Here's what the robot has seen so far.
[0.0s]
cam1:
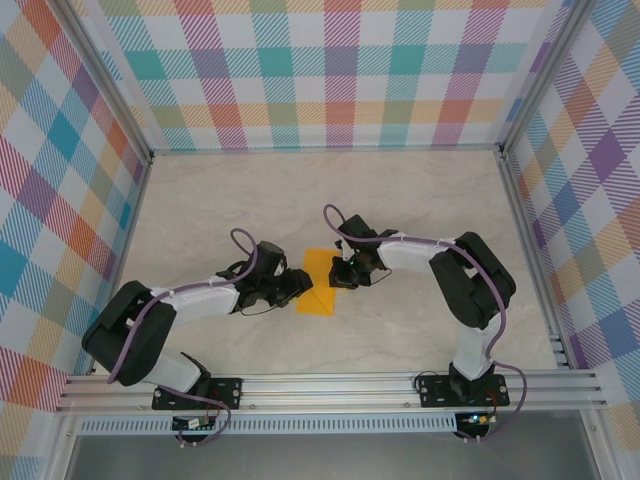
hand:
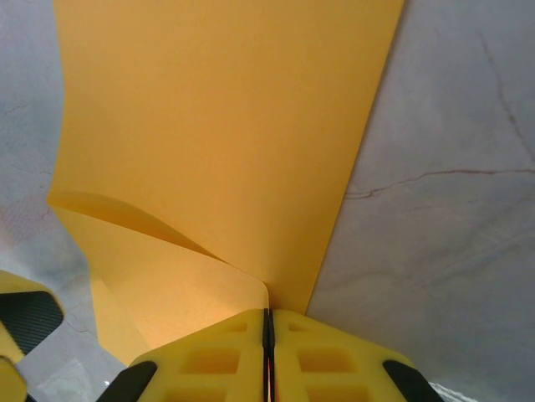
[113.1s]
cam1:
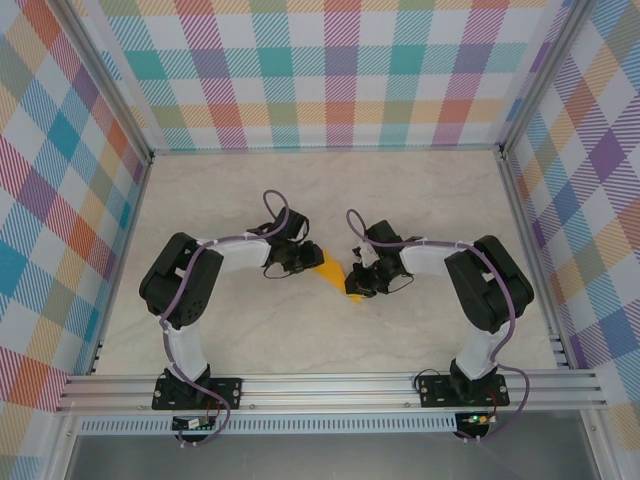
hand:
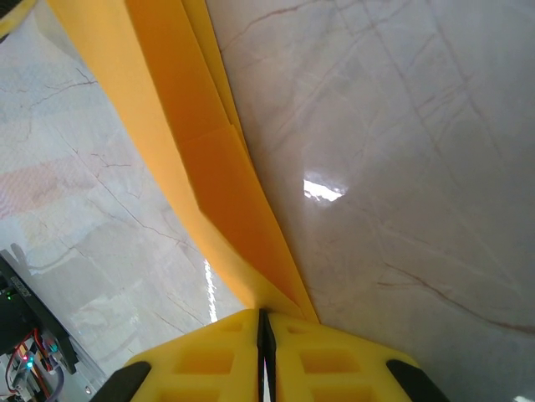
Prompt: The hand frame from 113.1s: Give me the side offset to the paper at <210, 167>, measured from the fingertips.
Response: 1.3cm to the left.

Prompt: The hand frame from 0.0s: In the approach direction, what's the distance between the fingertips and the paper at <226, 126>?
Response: 1.1cm.

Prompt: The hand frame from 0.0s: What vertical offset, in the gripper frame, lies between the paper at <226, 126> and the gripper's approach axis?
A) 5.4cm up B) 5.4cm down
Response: A)

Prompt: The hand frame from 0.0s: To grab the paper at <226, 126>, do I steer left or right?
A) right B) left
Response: B)

